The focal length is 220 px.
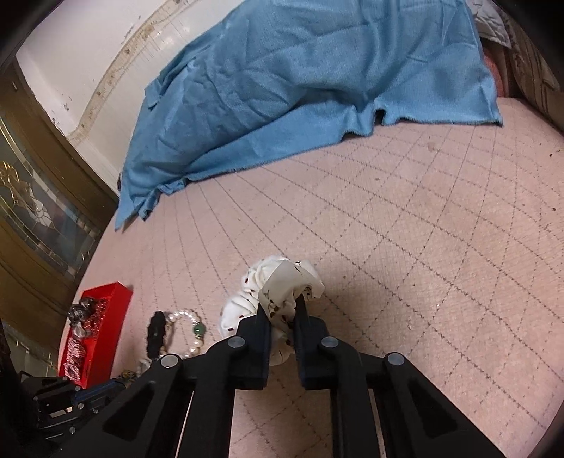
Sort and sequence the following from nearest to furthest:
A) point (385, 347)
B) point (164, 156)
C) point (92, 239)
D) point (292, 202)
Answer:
point (385, 347)
point (292, 202)
point (164, 156)
point (92, 239)

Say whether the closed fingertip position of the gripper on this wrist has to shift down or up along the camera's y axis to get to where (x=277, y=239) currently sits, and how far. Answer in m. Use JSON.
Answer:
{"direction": "up", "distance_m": 0.040}

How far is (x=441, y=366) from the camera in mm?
87

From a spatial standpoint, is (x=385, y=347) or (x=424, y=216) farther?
(x=424, y=216)

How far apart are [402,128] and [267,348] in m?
0.312

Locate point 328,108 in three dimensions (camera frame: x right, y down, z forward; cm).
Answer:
(8.4, -22.4, 30.3)

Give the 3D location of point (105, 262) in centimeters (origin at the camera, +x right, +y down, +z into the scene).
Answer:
(-50.1, 5.6, 47.8)

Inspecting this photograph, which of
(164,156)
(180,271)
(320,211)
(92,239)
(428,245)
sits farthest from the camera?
(92,239)

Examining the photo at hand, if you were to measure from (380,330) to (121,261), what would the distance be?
518mm

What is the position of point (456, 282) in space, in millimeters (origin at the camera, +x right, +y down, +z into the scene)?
(124, 27, 111)

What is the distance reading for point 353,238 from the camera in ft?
0.581

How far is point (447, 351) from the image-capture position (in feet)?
0.296

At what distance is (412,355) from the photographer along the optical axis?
4.02 inches

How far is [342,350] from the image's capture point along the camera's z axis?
0.241 ft

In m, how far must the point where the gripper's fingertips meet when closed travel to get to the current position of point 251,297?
0.019

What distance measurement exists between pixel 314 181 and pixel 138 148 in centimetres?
59.0

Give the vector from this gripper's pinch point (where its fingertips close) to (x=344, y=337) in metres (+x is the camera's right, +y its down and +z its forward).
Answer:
(0.044, 0.028, 0.004)

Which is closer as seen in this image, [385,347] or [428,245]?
[385,347]

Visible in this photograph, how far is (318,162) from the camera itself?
0.879ft

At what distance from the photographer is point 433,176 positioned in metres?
0.168

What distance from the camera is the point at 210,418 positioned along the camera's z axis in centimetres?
4.2

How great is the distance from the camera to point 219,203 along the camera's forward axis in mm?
323

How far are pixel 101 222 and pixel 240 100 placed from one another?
1158mm

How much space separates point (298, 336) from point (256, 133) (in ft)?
1.180

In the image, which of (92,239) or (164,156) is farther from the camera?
(92,239)

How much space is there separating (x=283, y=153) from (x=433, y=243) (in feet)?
0.859

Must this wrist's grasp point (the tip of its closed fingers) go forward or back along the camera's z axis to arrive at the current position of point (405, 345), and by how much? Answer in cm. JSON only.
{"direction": "back", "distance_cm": 2.1}
